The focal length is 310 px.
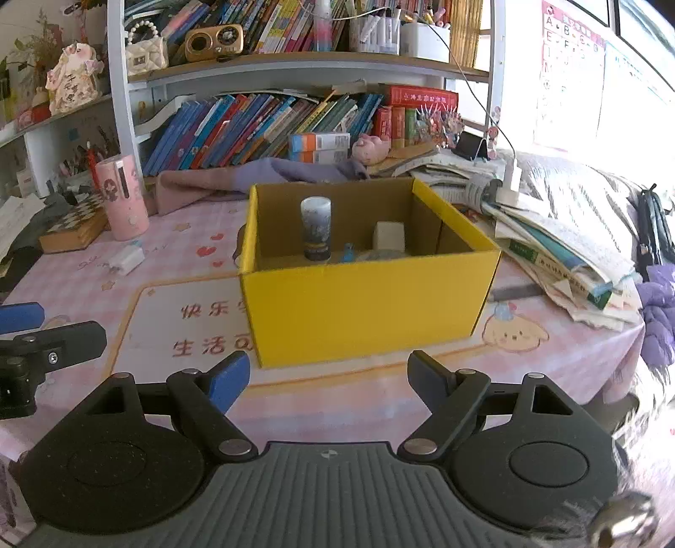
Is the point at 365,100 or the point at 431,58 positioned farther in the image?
the point at 365,100

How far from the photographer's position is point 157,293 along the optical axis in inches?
16.07

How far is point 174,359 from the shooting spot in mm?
316

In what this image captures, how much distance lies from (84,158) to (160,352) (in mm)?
861

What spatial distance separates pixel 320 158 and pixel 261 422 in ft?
2.150

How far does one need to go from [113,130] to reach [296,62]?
64.2 cm

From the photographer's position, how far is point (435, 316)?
30.7 cm

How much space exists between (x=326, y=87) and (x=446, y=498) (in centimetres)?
100.3

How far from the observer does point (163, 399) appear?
7.8 cm

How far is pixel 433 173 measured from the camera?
626mm

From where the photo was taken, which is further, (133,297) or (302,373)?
(133,297)

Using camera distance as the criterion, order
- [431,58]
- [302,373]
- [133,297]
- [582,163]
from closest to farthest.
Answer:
[302,373] → [133,297] → [431,58] → [582,163]

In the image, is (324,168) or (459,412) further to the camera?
(324,168)

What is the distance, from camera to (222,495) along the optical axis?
0.043 m

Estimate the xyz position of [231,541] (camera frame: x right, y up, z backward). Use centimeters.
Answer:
(-1.4, -3.9, -3.3)

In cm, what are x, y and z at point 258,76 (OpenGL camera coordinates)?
(-20.6, 62.1, -79.4)

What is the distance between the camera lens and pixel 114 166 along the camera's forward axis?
45.6 cm

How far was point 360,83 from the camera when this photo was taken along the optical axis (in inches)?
29.92

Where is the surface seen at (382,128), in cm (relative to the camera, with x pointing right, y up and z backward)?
(14.8, 41.1, -77.1)

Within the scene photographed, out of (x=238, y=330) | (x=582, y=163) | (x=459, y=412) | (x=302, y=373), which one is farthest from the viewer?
(x=582, y=163)

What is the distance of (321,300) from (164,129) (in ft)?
2.492

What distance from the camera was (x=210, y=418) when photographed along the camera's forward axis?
0.220 feet

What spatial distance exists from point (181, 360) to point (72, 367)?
6.34 inches
